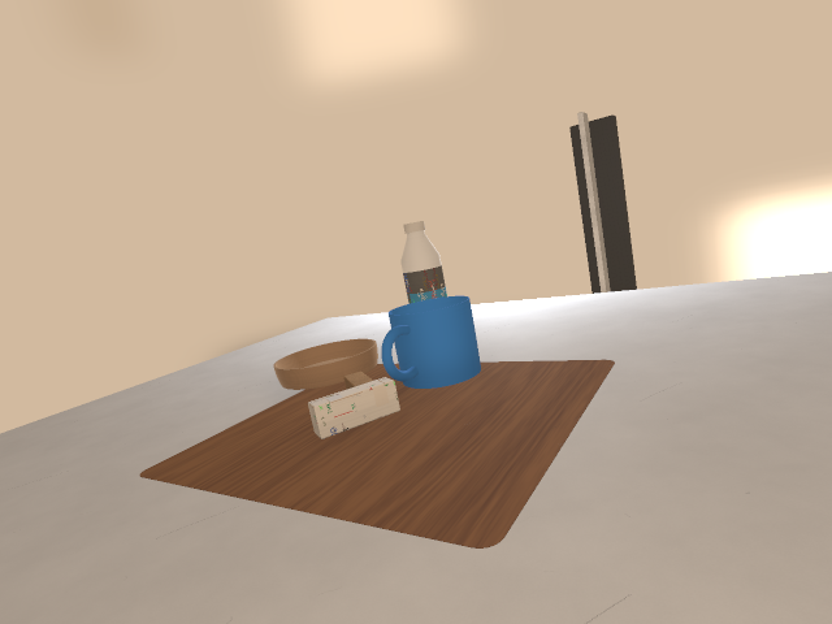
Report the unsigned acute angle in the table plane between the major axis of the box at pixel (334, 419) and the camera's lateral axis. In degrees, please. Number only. 28
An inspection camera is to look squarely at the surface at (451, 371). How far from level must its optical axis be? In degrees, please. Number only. 1
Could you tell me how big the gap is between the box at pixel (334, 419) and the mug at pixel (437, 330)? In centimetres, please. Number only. 0.8
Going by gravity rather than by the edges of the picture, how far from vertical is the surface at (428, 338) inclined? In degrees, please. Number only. 0
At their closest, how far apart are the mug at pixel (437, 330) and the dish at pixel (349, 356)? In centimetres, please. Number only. 6.3
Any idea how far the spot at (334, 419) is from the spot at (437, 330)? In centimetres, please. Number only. 13.0
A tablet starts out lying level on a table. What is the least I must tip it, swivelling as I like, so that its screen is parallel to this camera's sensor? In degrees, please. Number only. 81
